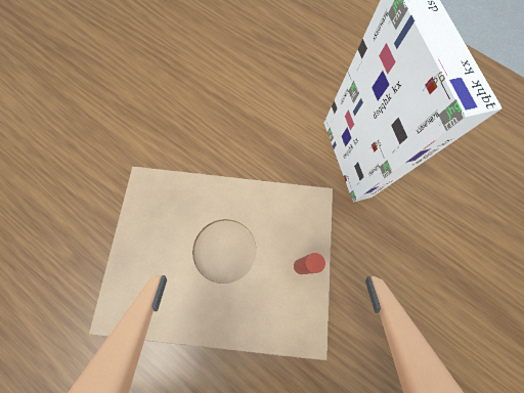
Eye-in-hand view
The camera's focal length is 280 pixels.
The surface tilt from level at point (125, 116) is 0 degrees.
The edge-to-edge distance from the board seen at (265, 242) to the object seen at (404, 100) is 16 millimeters.
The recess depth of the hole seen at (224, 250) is 6 millimeters.
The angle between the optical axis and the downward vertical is 17 degrees.
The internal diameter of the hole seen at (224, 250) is 48 millimeters.
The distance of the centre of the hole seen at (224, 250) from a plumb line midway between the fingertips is 34 millimeters.
